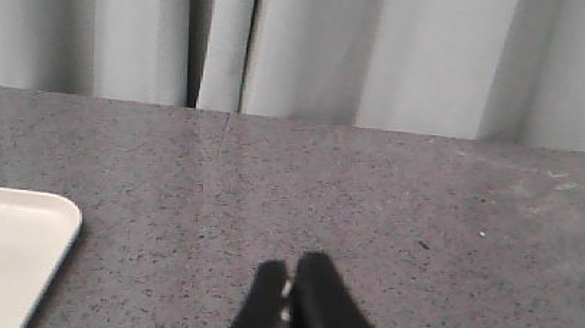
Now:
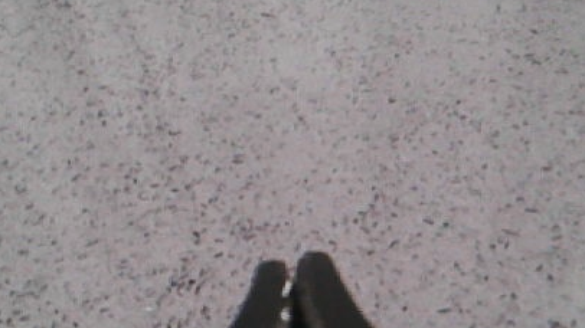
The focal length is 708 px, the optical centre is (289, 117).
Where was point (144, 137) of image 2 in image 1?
out of view
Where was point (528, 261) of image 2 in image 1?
out of view
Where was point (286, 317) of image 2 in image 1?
on the gripper
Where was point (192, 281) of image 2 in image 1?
out of view
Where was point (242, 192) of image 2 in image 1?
out of view
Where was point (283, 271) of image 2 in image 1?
on the gripper
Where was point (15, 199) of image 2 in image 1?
out of view
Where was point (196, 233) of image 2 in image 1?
out of view
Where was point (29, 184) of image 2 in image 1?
out of view
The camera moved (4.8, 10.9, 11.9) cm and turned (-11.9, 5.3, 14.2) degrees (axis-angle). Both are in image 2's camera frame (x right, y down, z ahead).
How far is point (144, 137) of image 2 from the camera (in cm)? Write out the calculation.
Match in image 1: out of view, so can't triangulate
Depth by eye: about 21.9 cm
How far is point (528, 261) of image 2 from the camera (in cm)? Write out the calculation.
Match in image 1: out of view, so can't triangulate
Depth by eye: about 17.1 cm
